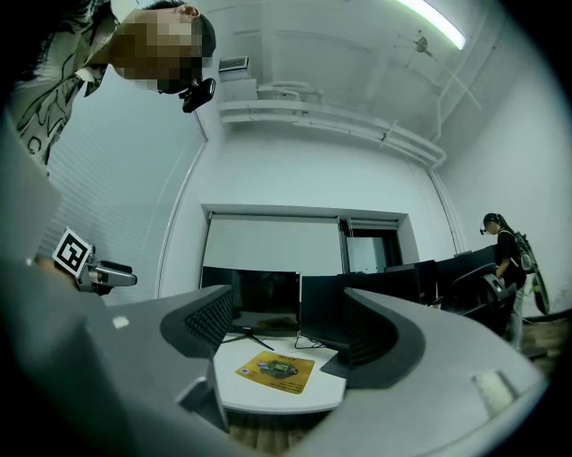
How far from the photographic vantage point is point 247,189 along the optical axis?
1.170 metres

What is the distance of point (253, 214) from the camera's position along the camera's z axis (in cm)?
124.5

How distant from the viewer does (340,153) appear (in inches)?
56.64

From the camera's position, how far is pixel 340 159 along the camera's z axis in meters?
1.402

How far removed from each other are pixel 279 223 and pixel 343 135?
1.573 metres

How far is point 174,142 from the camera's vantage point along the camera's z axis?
0.691 m

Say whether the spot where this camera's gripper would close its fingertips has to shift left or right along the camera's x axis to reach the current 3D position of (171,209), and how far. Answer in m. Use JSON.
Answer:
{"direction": "left", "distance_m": 0.797}

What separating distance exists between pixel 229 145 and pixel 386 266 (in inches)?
95.59

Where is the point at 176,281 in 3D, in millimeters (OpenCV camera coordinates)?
(-792, 413, 769)

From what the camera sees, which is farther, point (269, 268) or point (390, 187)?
point (390, 187)

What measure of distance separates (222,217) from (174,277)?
66.2 cm

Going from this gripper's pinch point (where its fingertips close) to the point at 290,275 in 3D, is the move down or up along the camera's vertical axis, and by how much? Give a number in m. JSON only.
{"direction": "down", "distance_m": 0.245}

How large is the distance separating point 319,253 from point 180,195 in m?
1.205

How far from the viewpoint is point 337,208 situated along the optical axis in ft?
3.780

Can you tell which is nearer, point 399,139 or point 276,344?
point 276,344

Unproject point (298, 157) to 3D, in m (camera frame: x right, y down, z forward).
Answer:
(0.132, -0.722, 1.365)

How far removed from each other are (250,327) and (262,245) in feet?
2.100

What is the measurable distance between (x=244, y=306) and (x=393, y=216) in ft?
5.244

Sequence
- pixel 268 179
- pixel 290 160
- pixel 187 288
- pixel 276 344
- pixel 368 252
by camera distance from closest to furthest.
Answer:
1. pixel 276 344
2. pixel 187 288
3. pixel 268 179
4. pixel 290 160
5. pixel 368 252

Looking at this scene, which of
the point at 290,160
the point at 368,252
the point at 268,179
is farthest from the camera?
the point at 368,252

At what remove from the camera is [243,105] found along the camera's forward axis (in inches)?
42.88

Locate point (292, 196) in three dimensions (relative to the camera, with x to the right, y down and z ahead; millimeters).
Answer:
(52, -241, 1163)

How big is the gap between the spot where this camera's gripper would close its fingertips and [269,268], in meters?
1.025

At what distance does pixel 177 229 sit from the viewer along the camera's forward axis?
0.812 m

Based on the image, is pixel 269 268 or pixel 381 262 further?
pixel 381 262

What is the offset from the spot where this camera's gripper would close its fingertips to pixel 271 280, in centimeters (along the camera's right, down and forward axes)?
(-8.3, 27.4, 63.9)

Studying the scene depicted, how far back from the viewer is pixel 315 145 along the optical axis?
1.465m
